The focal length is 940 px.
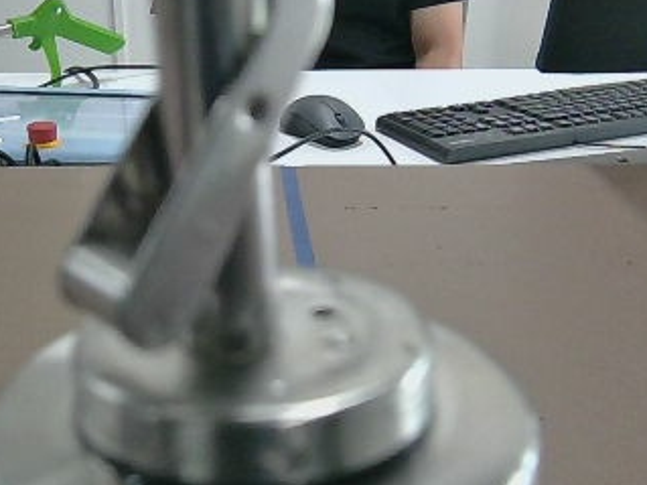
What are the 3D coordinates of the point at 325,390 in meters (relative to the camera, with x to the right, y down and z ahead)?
(0.000, 0.025, 0.158)

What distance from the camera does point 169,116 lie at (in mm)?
156

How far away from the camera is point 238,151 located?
0.505 ft

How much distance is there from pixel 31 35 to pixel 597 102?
26.97 inches

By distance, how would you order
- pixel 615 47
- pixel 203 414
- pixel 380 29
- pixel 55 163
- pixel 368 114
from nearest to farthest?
pixel 203 414 < pixel 615 47 < pixel 55 163 < pixel 368 114 < pixel 380 29

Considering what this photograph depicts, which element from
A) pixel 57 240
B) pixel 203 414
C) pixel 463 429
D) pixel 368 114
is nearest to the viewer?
pixel 203 414

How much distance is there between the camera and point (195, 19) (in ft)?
0.49

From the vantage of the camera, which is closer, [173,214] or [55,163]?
[173,214]

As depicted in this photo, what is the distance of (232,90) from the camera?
15.4 cm

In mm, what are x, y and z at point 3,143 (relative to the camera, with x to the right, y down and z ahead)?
(-314, -98, 892)

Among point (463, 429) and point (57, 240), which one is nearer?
point (463, 429)

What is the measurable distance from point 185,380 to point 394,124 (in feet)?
2.99

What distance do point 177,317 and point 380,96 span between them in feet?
3.52

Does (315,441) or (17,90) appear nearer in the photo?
(315,441)

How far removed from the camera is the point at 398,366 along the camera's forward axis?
16.7 cm

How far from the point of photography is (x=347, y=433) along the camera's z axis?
0.16 m

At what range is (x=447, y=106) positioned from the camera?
3.839 ft

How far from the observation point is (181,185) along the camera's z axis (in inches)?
6.08

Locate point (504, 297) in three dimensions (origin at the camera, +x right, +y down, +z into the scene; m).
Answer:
(0.089, 0.027, 0.483)

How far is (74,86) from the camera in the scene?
1.17 meters

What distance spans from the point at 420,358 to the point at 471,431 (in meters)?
0.02

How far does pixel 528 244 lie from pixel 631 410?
0.530 ft
